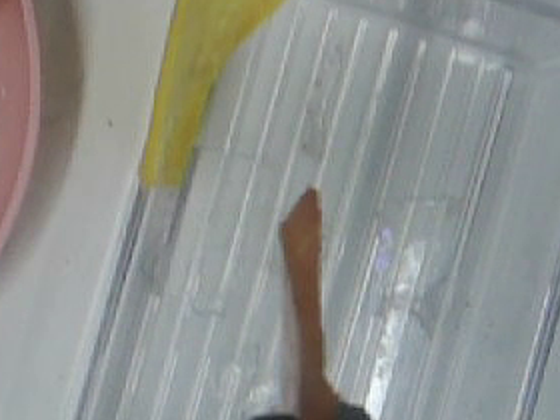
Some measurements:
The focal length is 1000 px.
camera-to-surface at (103, 9) distance: 0.32 m
the surface at (159, 175) range from camera: 0.28 m
the surface at (525, 411) z-depth: 0.36 m
depth at the surface at (429, 133): 0.34 m
distance from camera to the surface at (165, 331): 0.33 m
measured depth of the surface at (233, 191): 0.33 m
estimated depth of the surface at (227, 53): 0.32 m
